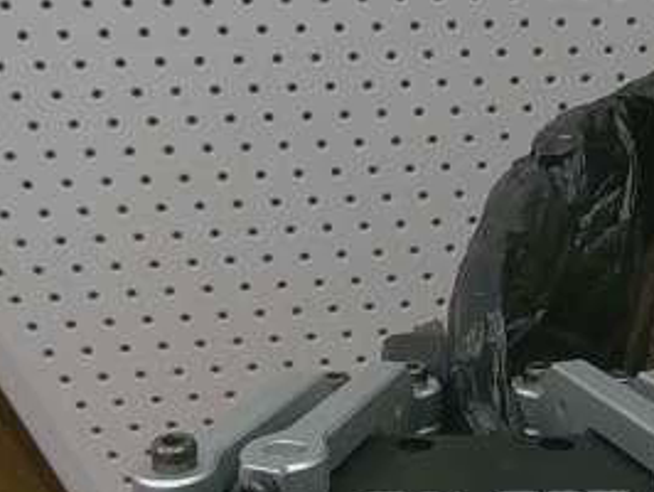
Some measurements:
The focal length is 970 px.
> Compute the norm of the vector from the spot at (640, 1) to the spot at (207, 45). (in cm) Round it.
22
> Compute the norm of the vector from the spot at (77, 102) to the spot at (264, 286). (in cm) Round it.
13
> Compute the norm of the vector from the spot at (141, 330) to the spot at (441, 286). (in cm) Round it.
15
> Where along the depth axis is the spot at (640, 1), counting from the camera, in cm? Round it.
47
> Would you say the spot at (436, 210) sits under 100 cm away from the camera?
yes
